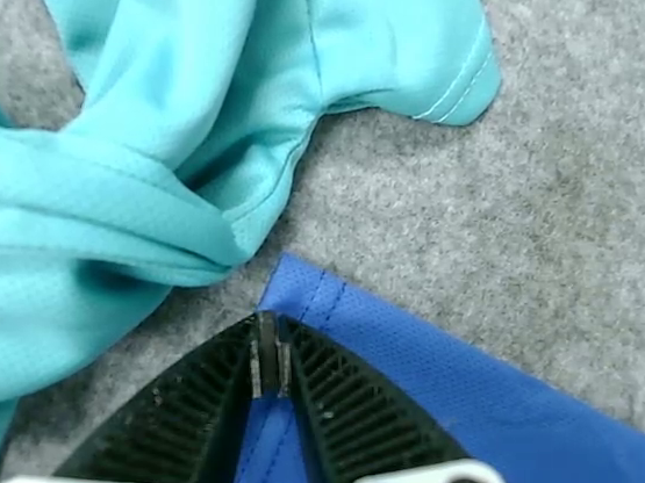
The crumpled turquoise fabric shirt at (x=114, y=143) sits 9.0 centimetres from the camera.
The 3D distance between the crumpled turquoise fabric shirt at (x=114, y=143) and the spot at (x=528, y=78) comes to 11.5 centimetres.
The photo places the spot at (x=88, y=238) at a depth of 8.6 centimetres.
A string stretched from the spot at (x=149, y=206) to the spot at (x=588, y=461) would measure 12.4 centimetres.
Measured from the camera, the farther of the spot at (x=149, y=206) and the spot at (x=73, y=26) is the spot at (x=73, y=26).
The spot at (x=73, y=26) lies at a distance from the spot at (x=515, y=8) of about 11.8 centimetres.
